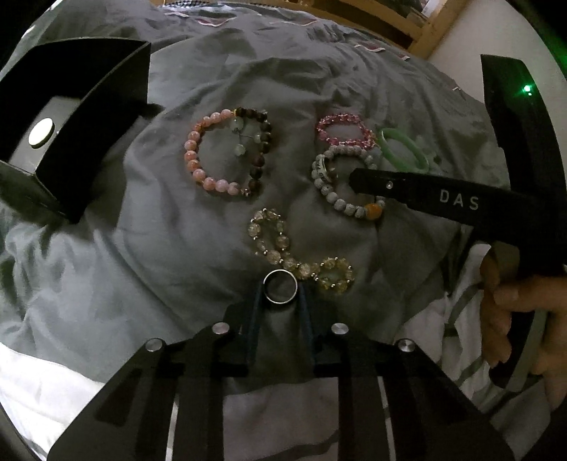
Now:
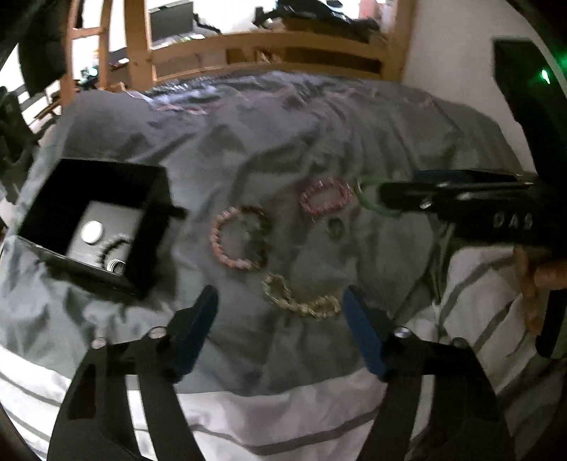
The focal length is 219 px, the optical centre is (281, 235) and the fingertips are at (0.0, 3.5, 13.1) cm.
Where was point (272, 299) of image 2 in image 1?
[259, 247]
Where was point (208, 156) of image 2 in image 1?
[206, 55]
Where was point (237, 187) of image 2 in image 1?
[238, 88]
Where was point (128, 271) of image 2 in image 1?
[42, 171]
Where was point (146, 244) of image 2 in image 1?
[88, 141]
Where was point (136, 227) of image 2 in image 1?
[72, 112]
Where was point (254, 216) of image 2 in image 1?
[255, 124]
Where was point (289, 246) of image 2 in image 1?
[294, 175]
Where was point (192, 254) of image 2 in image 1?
[152, 162]
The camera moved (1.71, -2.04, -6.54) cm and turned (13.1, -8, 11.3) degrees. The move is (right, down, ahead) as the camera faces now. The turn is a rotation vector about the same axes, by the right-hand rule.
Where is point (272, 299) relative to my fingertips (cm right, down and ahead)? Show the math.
Same point in image 1: (259, 247)
Lens distortion: small
With the camera's turn undone = (259, 247) rotated by (-13.1, 8, -11.3) degrees = (297, 300)
Shift in x = 297 - 272 = 25 px
Pixels from centre = 297 - 281 = 16 px
Depth = (focal length * move right - pixels from centre * move ahead) / shift = (219 * 1.71 - 16 * (-6.54)) / 25 = (374.49 - (-104.64)) / 25 = 479.13 / 25 = 19.2 cm
Right of the camera = (x - centre x) * depth / focal length = (272 - 281) * 19.2 / 219 = -0.8 cm
Down from the camera = (y - centre y) * depth / focal length = (299 - 235) * 19.2 / 219 = 5.6 cm
From the fingertips = (right, down, depth) - fingertips = (-0.8, 5.6, 19.2) - (0.0, 3.5, 13.1) = (-0.8, 2.1, 6.1) cm
If I closed now, would that point be between the fingertips? no
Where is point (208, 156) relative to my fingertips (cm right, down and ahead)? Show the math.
Same point in image 1: (206, 55)
Lens distortion: too large to triangulate
Depth by eye ~ 26.7 cm
Right of the camera ~ -9.8 cm
Down from the camera ~ -10.6 cm
From the fingertips = (right, down, depth) - fingertips = (-9.8, -10.6, 26.7) - (0.0, 3.5, 13.1) = (-9.8, -14.1, 13.6) cm
If I closed now, would that point be between the fingertips? no
